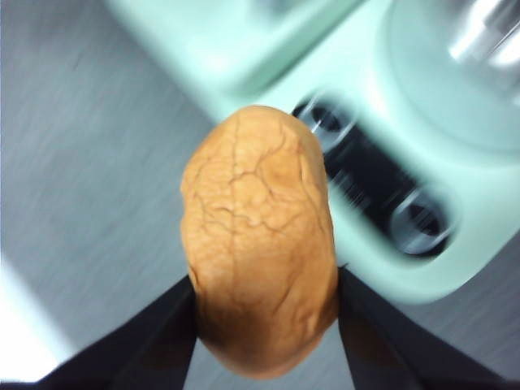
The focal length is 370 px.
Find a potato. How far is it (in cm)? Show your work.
Position in the image: (259, 243)
Endpoints: (184, 252), (332, 233)
Apparent size = √((332 - 184)² + (252 - 233)²) = 149 px
True size ≈ 4.2 cm
Distance = focal length × true size / apparent size = 370 × 4.2 / 149 = 10.4 cm
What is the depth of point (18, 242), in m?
0.307
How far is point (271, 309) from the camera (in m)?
0.096
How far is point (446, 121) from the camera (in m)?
0.220
